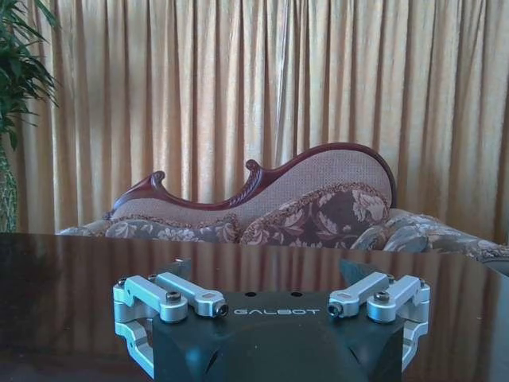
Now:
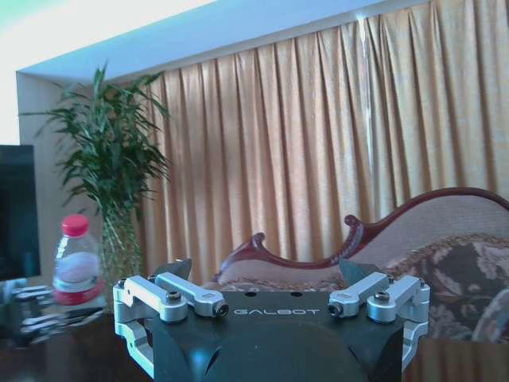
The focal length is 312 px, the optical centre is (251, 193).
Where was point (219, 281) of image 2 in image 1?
[111, 218]
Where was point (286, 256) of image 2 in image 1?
[186, 197]
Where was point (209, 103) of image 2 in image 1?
[113, 23]
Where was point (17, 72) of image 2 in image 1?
out of view
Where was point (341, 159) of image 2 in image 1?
[250, 107]
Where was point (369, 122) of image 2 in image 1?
[281, 73]
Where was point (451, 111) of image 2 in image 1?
[353, 76]
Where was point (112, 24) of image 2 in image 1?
out of view
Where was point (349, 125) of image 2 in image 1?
[262, 73]
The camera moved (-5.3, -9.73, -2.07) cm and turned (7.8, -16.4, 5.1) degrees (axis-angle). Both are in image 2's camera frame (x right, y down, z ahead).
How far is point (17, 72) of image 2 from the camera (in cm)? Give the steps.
In image 1: out of view, so can't triangulate
Depth ≈ 242.2 cm
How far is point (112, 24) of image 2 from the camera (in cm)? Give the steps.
In image 1: out of view, so can't triangulate
Depth ≈ 203.1 cm
